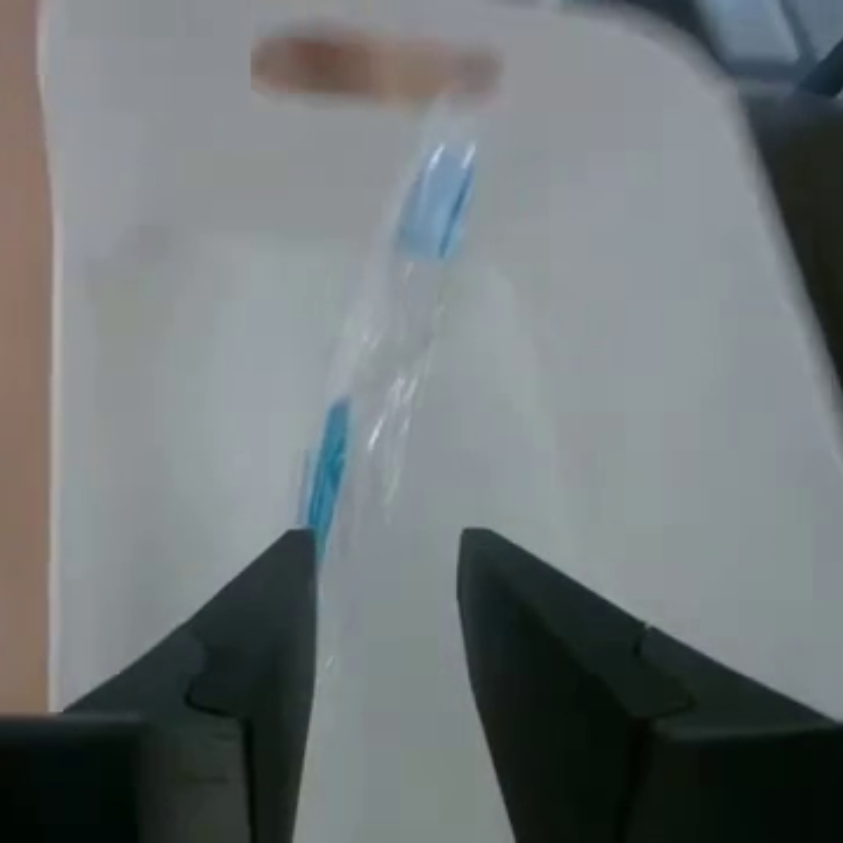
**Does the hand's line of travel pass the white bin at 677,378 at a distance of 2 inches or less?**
No

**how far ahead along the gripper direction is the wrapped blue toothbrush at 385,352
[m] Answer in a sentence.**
The fingertips would draw level with the wrapped blue toothbrush at 385,352 after a forward move of 0.118 metres.

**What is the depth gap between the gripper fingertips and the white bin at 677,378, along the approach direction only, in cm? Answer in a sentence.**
Counting only the direction the gripper points, the white bin at 677,378 is ahead of the jaw tips by 13.2 centimetres.

